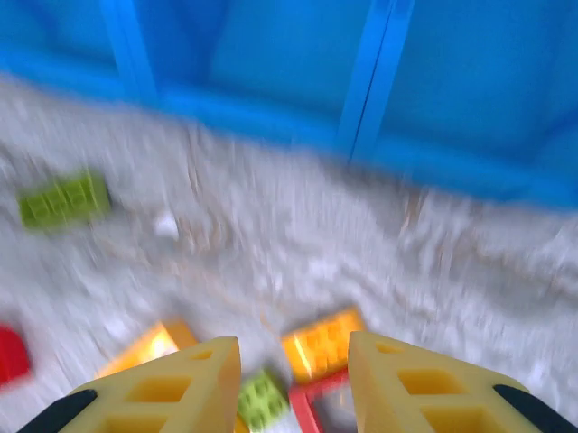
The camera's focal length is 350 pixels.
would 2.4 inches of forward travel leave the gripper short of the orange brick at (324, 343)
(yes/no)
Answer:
Yes.
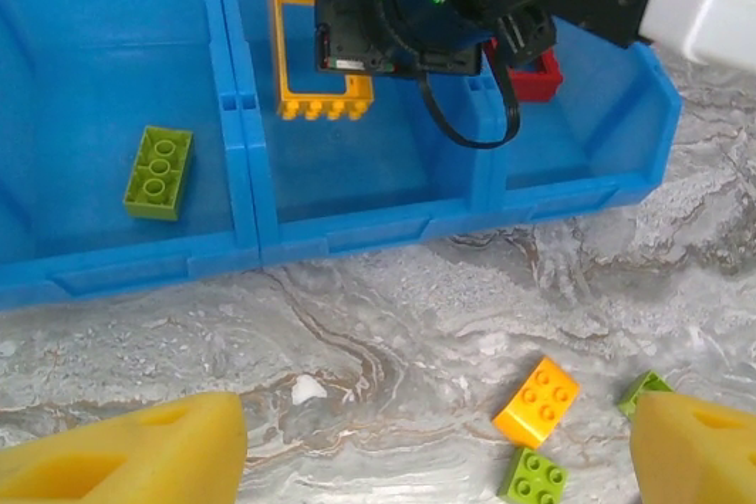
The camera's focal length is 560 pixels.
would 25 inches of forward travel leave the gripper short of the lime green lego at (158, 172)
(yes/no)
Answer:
No.
